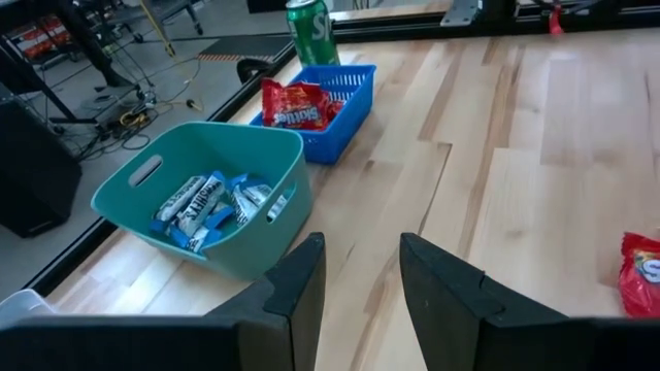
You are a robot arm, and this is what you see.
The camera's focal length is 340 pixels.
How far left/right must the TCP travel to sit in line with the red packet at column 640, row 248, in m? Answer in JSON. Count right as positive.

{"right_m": 0.200}

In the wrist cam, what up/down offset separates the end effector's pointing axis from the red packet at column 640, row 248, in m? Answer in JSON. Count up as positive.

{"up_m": -0.060}

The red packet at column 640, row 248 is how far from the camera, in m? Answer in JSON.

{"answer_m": 0.226}

